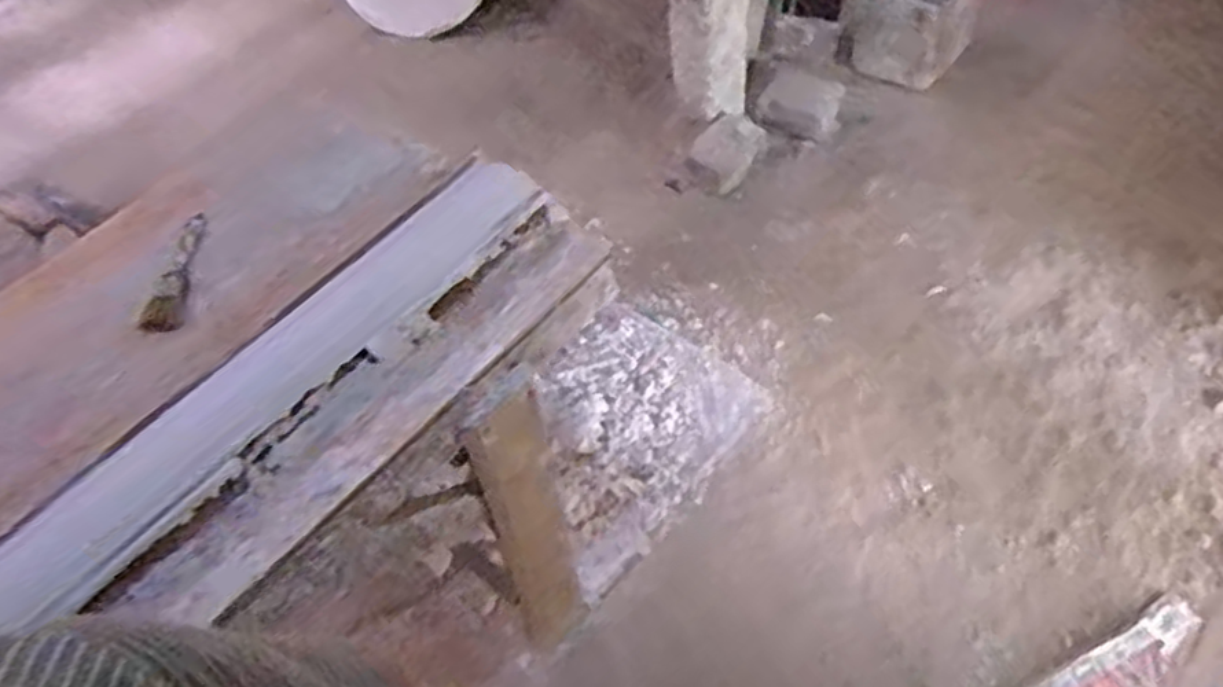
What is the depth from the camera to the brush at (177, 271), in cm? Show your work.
Edge pixels: (203, 213), (147, 333)
Actual size parallel to the image plane ≈ 17.4 cm
Size in pixels = √((203 - 147)² + (333 - 213)²) = 132 px
Focal length ≈ 900 px
Depth = focal length × actual size / size in pixels = 900 × 17.4 / 132 = 118.6 cm
